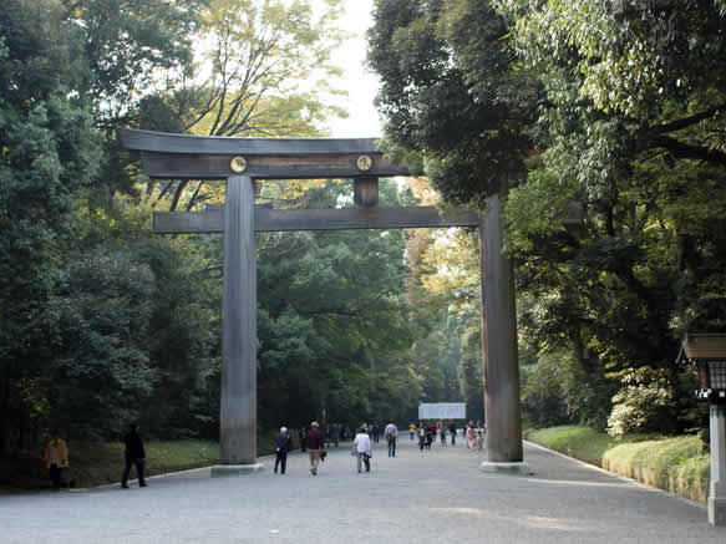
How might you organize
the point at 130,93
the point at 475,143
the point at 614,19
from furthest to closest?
the point at 130,93, the point at 475,143, the point at 614,19

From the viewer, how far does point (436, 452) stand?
115 feet

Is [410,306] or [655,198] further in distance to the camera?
[410,306]

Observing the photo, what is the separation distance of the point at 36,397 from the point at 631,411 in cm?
1438

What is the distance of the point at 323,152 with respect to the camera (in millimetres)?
20878

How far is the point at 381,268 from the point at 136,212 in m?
16.1

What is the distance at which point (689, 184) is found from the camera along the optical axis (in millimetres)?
15622

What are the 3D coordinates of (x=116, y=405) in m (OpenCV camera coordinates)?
(-5.59, 3.02, 19.45)

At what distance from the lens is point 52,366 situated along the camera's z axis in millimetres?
17003

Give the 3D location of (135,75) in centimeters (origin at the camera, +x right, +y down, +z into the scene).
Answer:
(-672, -581, 2530)

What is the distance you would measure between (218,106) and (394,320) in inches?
514

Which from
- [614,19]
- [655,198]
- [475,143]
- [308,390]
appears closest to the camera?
[614,19]

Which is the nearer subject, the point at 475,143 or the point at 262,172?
the point at 475,143

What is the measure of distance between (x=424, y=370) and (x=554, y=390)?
33.3 meters

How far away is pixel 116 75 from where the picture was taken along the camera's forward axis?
2506cm

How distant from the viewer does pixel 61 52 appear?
1817 centimetres

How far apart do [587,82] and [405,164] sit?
11.6 m

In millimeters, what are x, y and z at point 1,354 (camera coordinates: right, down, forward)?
(-7004, 1596, 16723)

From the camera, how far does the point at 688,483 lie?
13.4 m

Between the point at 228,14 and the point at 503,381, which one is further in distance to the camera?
the point at 228,14

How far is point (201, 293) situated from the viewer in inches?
1006

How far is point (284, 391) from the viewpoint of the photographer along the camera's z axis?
37685 millimetres

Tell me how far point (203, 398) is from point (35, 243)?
45.9 ft
